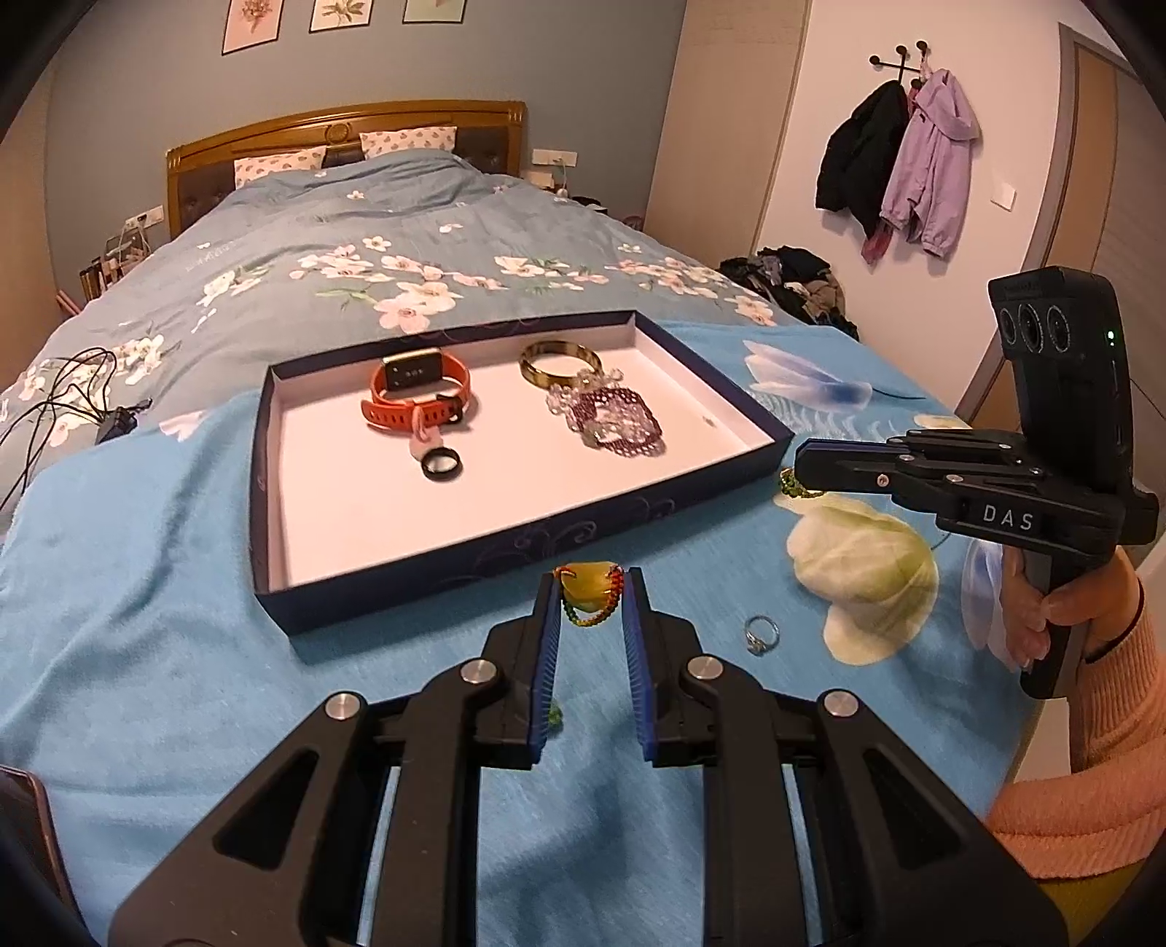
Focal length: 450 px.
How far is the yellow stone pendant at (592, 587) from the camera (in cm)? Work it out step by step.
Actual span ≈ 1.8 cm
Endpoints: (585, 562), (602, 621)
Span in pixels = √((602 − 585)² + (621 − 562)²) = 61 px
Depth = focal length × actual span / span in pixels = 450 × 1.8 / 61 = 13.3 cm
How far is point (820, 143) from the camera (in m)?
1.300
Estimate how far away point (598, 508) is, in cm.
19.7
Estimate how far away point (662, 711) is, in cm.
7.2
